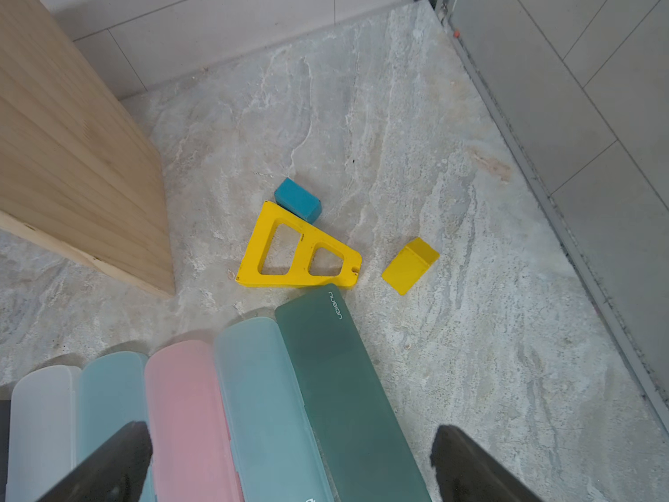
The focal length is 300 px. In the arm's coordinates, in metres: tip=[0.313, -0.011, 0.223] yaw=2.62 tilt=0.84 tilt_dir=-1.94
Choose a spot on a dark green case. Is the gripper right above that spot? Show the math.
Dark green case: pixel (341, 400)
Spot straight below the gripper: (326, 404)
Offset right in the image ≈ 0.014 m
Offset up in the image ≈ 0.004 m
Image right, in the arm's axes = (cos(yaw), sin(yaw)) = (cos(2.62), sin(2.62)) = (-0.867, 0.498)
Image up, in the arm's axes = (-sin(yaw), cos(yaw)) = (-0.498, -0.867)
Move = offset right × image right + offset up × image up = 0.014 × (-0.867, 0.498) + 0.004 × (-0.498, -0.867) = (-0.014, 0.004) m
Goal = tip + move = (0.313, -0.011) + (-0.014, 0.004) = (0.299, -0.007) m
Length of the move = √((-0.014)² + 0.004²) = 0.015 m
Lined up (within 0.02 m)? 0.015 < 0.02, so yes
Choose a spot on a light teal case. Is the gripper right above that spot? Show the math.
Light teal case: pixel (268, 400)
Spot straight below the gripper: (326, 404)
Offset right in the image ≈ -0.056 m
Offset up in the image ≈ 0.003 m
Image right, in the arm's axes = (cos(yaw), sin(yaw)) = (cos(2.62), sin(2.62)) = (-0.867, 0.498)
Image up, in the arm's axes = (-sin(yaw), cos(yaw)) = (-0.498, -0.867)
Move = offset right × image right + offset up × image up = -0.056 × (-0.867, 0.498) + 0.003 × (-0.498, -0.867) = (0.047, -0.030) m
Goal = tip + move = (0.313, -0.011) + (0.047, -0.030) = (0.360, -0.041) m
Length of the move = √(0.047² + (-0.030)²) = 0.056 m
Lined up (within 0.02 m)? 0.056 ≥ 0.02, so no
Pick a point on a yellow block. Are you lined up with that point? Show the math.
Yellow block: pixel (410, 264)
Spot straight below the gripper: (326, 404)
Offset right in the image ≈ 0.088 m
Offset up in the image ≈ 0.122 m
Image right, in the arm's axes = (cos(yaw), sin(yaw)) = (cos(2.62), sin(2.62)) = (-0.867, 0.498)
Image up, in the arm's axes = (-sin(yaw), cos(yaw)) = (-0.498, -0.867)
Move = offset right × image right + offset up × image up = 0.088 × (-0.867, 0.498) + 0.122 × (-0.498, -0.867) = (-0.137, -0.062) m
Goal = tip + move = (0.313, -0.011) + (-0.137, -0.062) = (0.176, -0.073) m
Length of the move = √((-0.137)² + (-0.062)²) = 0.150 m
Lined up (within 0.02 m)? 0.150 ≥ 0.02, so no
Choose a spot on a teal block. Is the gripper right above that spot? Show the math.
Teal block: pixel (297, 198)
Spot straight below the gripper: (326, 404)
Offset right in the image ≈ -0.026 m
Offset up in the image ≈ 0.197 m
Image right, in the arm's axes = (cos(yaw), sin(yaw)) = (cos(2.62), sin(2.62)) = (-0.867, 0.498)
Image up, in the arm's axes = (-sin(yaw), cos(yaw)) = (-0.498, -0.867)
Move = offset right × image right + offset up × image up = -0.026 × (-0.867, 0.498) + 0.197 × (-0.498, -0.867) = (-0.076, -0.184) m
Goal = tip + move = (0.313, -0.011) + (-0.076, -0.184) = (0.237, -0.195) m
Length of the move = √((-0.076)² + (-0.184)²) = 0.199 m
Lined up (within 0.02 m)? 0.199 ≥ 0.02, so no
